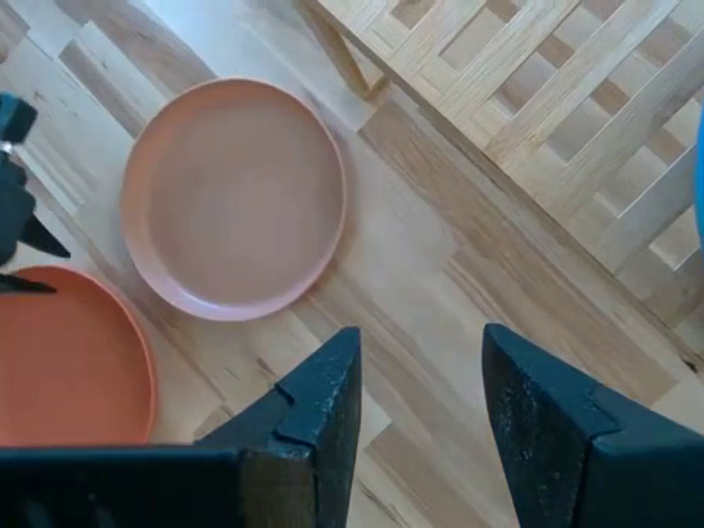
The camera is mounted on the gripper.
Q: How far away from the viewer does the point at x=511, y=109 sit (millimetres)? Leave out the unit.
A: 181
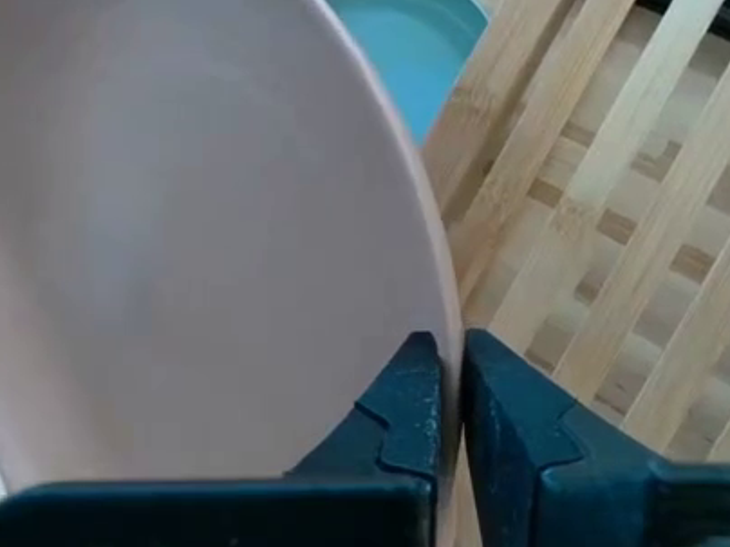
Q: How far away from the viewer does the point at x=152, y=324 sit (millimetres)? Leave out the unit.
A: 178
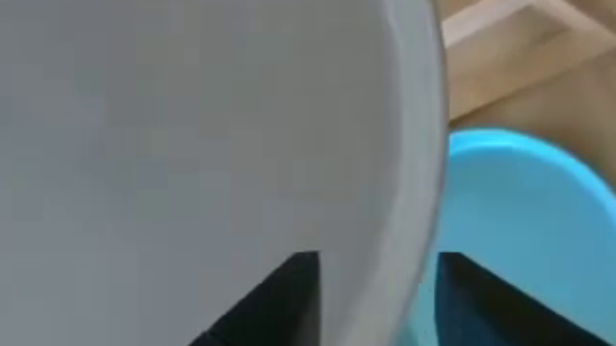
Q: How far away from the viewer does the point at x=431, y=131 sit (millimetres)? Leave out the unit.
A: 134
